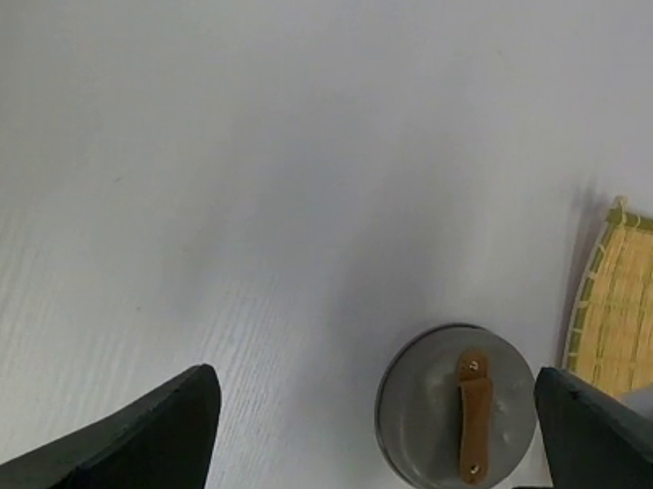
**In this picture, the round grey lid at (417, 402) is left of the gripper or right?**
right

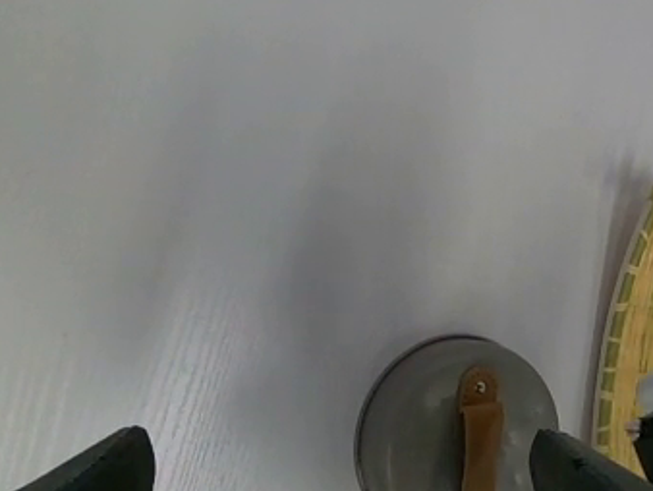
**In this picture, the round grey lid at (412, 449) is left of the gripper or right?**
right

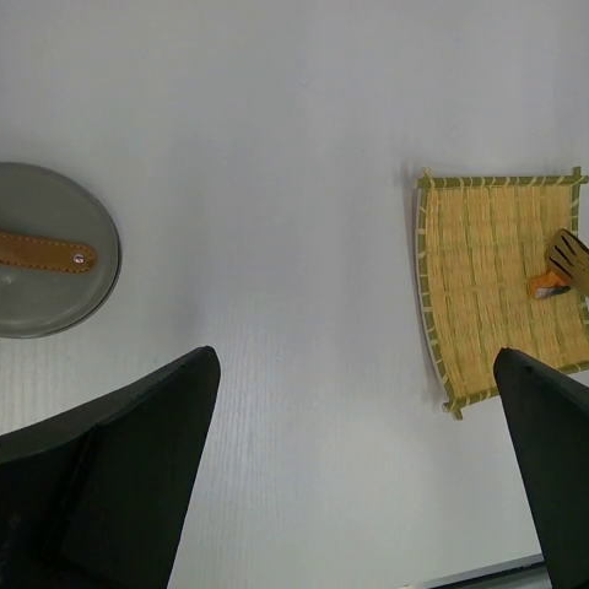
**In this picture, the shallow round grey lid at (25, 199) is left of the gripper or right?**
left

